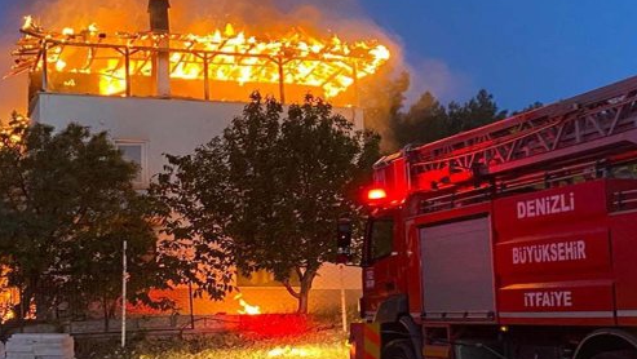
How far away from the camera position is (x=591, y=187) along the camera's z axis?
807 cm

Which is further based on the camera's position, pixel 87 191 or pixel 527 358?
pixel 87 191

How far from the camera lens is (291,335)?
2086 centimetres

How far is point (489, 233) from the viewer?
30.7 feet

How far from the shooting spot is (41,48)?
26049mm

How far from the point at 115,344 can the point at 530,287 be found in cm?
1206

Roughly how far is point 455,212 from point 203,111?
725 inches

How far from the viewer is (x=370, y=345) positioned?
926 cm

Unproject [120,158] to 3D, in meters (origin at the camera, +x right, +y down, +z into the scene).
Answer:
(-4.56, -0.49, 21.48)

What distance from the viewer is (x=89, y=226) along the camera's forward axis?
20.2 meters

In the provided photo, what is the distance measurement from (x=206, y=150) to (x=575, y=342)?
16339mm

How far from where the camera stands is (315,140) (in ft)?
75.7

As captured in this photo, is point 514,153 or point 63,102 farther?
point 63,102

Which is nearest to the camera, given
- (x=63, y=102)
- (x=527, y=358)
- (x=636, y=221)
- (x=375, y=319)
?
(x=636, y=221)

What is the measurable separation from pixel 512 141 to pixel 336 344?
10.1m

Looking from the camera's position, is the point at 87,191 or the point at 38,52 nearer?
the point at 87,191

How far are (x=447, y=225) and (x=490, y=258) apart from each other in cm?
82

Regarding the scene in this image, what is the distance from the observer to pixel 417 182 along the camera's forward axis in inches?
457

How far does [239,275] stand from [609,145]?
16532mm

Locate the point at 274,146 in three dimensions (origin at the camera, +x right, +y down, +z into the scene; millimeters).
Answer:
(-1091, -798, 23008)

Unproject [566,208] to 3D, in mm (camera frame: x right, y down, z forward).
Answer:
(2099, 251, 8291)

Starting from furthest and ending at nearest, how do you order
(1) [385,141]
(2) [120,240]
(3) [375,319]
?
(1) [385,141]
(2) [120,240]
(3) [375,319]

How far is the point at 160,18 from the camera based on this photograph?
29.9 metres
